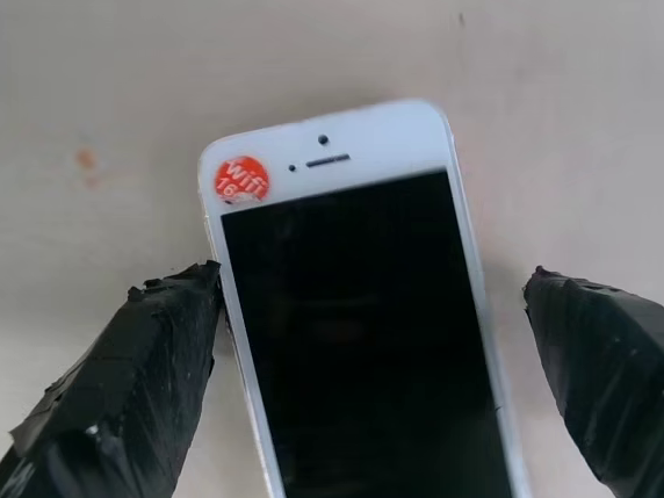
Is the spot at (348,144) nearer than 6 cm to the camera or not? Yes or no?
No.
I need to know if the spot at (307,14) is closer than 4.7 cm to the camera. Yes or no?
No.
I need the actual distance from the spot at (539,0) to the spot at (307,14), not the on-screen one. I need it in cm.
5.5 cm.
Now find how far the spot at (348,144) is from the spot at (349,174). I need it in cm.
0.6 cm.
